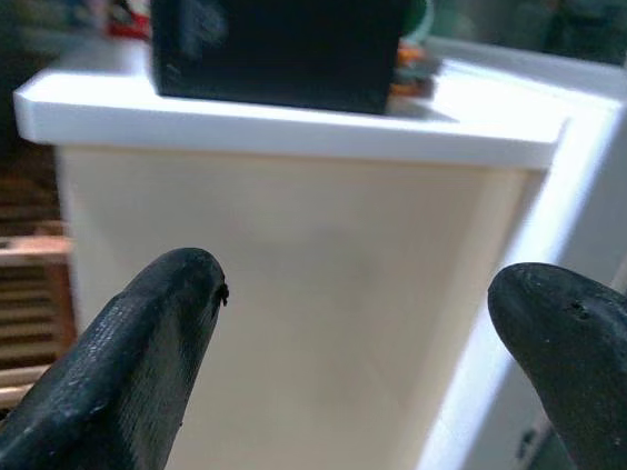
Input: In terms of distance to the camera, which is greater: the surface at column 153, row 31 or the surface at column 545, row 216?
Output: surface at column 545, row 216
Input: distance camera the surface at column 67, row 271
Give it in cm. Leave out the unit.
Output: 48.0
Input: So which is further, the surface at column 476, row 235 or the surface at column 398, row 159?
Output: surface at column 476, row 235
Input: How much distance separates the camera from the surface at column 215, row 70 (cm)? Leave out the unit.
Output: 42.3
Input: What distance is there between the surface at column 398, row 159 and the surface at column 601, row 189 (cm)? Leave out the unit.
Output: 23.1
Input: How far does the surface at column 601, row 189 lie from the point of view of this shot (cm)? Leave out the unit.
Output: 48.3
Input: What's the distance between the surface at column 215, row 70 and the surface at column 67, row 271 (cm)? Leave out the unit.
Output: 26.1
